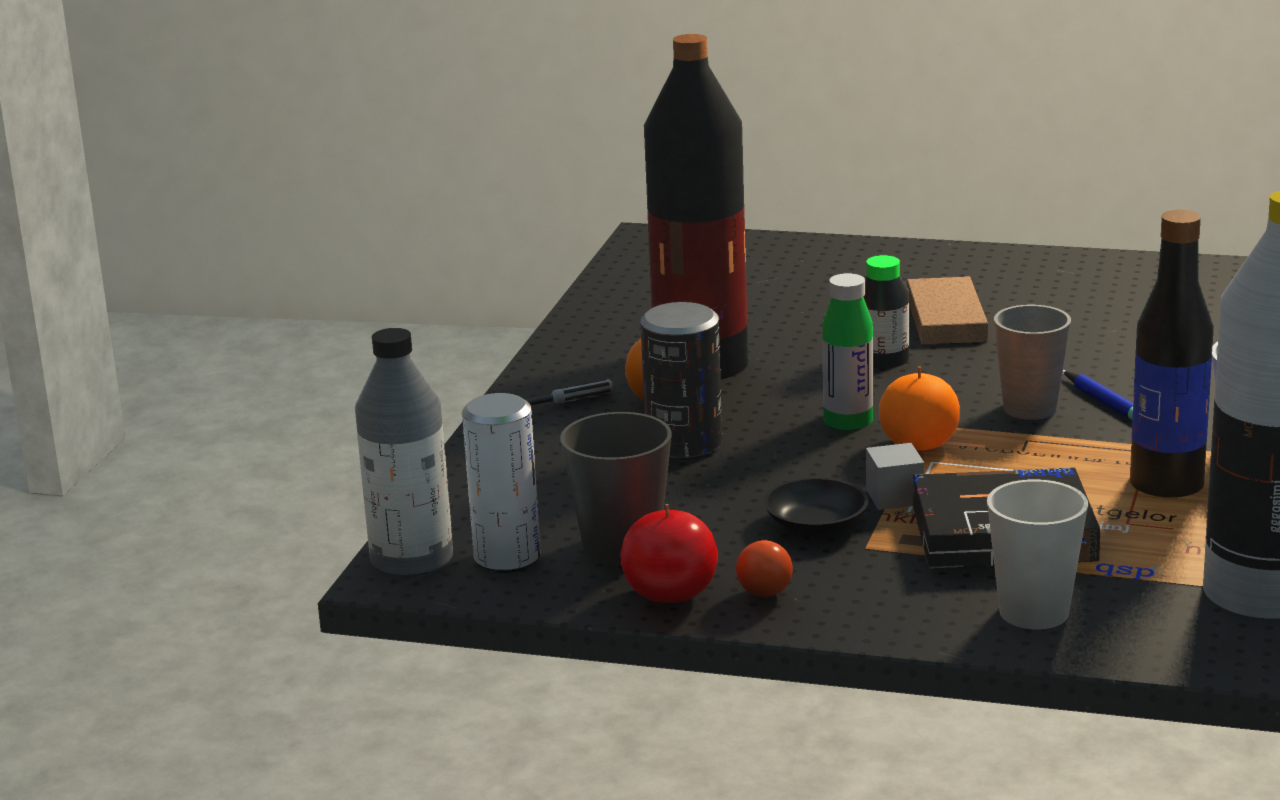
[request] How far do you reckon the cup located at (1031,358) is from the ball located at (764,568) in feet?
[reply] approximately 1.3 feet
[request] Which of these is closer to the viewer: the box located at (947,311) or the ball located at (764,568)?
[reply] the ball
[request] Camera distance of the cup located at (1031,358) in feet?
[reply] approximately 6.7 feet
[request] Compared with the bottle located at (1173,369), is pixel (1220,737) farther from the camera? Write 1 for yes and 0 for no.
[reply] 1
